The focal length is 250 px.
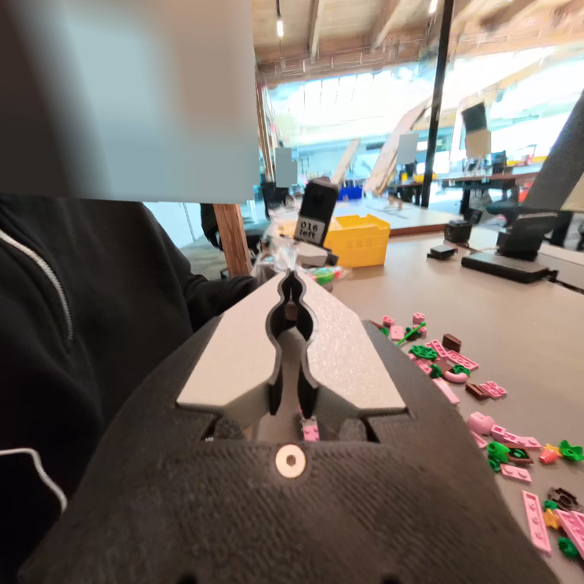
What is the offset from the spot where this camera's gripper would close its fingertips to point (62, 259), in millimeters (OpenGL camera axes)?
(-203, 14, -64)

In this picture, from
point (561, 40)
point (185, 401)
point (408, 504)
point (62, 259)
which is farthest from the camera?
point (561, 40)

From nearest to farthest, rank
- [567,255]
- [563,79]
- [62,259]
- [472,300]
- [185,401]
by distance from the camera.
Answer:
[185,401], [62,259], [472,300], [567,255], [563,79]

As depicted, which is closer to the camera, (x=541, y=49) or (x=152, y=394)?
(x=152, y=394)

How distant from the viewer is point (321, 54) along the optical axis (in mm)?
4991

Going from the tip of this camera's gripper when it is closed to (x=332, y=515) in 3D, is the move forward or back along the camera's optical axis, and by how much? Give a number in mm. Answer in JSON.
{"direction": "back", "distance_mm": 110}

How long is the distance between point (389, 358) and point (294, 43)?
681.3cm

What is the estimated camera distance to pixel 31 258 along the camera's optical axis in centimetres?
18.1

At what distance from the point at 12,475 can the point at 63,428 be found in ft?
0.099

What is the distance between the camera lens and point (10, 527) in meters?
0.150

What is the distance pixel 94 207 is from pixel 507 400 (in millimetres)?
469

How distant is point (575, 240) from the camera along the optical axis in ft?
7.407

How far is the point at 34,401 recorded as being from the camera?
16.4 centimetres

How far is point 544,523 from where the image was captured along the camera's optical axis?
153 mm

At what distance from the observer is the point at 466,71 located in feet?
16.190

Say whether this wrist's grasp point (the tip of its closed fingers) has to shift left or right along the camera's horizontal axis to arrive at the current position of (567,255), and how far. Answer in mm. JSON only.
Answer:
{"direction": "right", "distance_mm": 603}

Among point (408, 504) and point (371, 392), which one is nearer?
point (408, 504)

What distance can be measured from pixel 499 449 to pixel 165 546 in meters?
0.242

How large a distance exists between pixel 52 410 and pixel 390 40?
289.61 inches

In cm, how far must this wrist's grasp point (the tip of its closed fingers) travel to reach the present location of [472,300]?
39.9

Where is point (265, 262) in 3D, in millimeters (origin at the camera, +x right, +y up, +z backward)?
(-18, 20, -169)

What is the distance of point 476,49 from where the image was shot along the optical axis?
480.7cm

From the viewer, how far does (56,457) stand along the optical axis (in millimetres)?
172

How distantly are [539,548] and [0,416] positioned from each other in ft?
1.089

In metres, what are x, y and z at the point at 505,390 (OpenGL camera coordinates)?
(0.210, -0.097, -0.241)

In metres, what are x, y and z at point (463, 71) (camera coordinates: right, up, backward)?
(3.448, 4.441, -4.938)

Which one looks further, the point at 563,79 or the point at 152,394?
the point at 563,79
